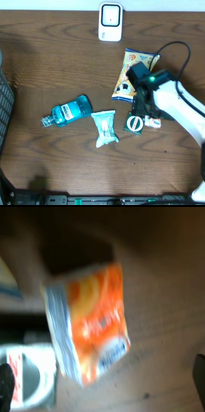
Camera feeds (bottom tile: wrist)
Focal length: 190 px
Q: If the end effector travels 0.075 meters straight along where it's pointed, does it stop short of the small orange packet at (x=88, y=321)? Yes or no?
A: No
